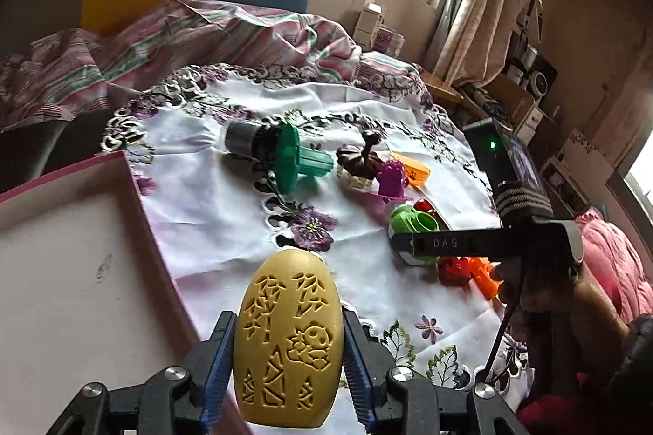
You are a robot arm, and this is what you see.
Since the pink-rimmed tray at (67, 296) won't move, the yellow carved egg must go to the left in the image to meet it.
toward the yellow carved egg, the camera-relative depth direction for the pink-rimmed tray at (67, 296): closer
